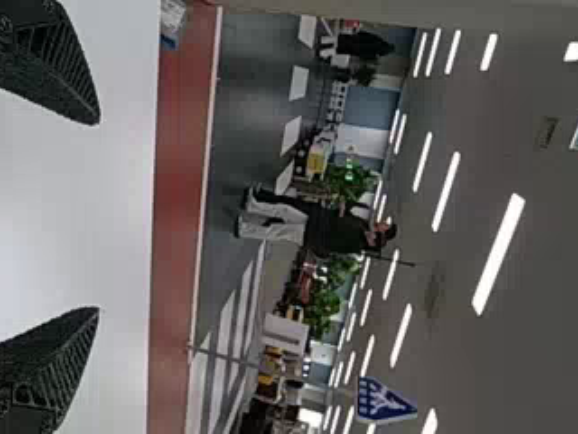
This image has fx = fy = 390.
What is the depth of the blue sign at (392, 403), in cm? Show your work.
Actual size ≈ 48.0 cm
Opposite edges: (355, 398), (414, 406)
Size in the image = √((414 − 355)² + (406 − 398)²) = 60 px
Distance = focal length × actual size ÷ size in the image = 390 × 48.0 ÷ 60 = 312.0 cm
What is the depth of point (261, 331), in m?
8.023
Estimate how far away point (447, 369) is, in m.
4.558
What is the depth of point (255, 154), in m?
4.927
